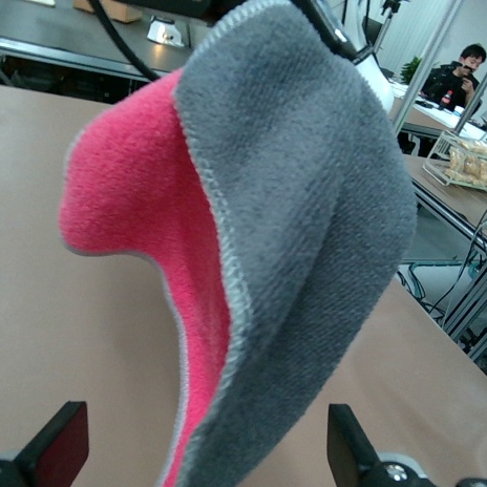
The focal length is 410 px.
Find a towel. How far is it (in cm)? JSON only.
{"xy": [284, 262], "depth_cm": 12.2}
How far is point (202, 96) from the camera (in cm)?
12.6
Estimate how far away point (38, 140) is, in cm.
100.6
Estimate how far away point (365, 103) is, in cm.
13.4
